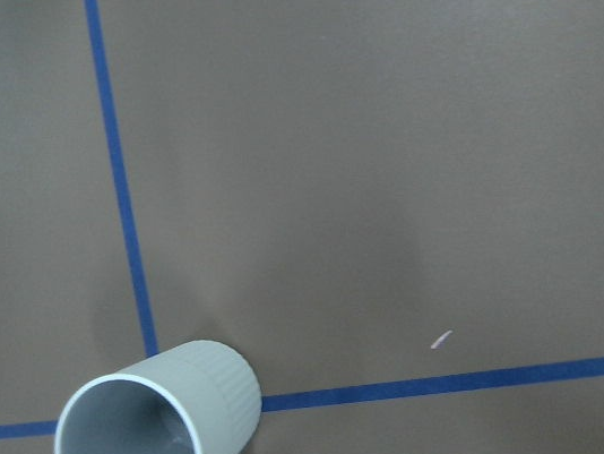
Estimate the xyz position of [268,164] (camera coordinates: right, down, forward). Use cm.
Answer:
(-2.1, -4.0, 33.3)

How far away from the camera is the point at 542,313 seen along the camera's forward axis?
296 millimetres

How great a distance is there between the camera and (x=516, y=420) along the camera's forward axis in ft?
0.982

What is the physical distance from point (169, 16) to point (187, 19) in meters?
0.014

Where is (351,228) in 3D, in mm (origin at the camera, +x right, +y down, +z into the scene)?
(30, 1, 321)

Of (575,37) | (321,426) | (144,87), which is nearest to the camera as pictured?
(575,37)

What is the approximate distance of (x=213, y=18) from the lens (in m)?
0.341

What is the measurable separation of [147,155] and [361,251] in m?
0.159

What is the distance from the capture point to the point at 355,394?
32.1 cm

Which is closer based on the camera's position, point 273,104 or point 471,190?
point 471,190

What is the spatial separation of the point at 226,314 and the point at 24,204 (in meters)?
0.175

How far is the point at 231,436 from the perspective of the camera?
28.1 centimetres

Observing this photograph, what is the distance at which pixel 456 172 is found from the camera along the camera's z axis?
306 mm

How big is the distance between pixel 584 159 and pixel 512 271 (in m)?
0.072

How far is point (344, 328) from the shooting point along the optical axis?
0.322m

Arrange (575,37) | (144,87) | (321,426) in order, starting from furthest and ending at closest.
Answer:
(144,87) > (321,426) > (575,37)

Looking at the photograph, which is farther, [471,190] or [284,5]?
[284,5]

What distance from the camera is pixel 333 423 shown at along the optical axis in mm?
324

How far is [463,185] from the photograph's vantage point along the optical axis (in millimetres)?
305

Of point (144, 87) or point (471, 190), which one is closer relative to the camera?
point (471, 190)

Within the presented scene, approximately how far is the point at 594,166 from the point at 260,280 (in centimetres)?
20.3

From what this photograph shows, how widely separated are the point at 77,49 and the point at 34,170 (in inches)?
3.64

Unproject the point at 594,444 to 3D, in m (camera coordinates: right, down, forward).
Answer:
(0.160, 0.119, 0.290)
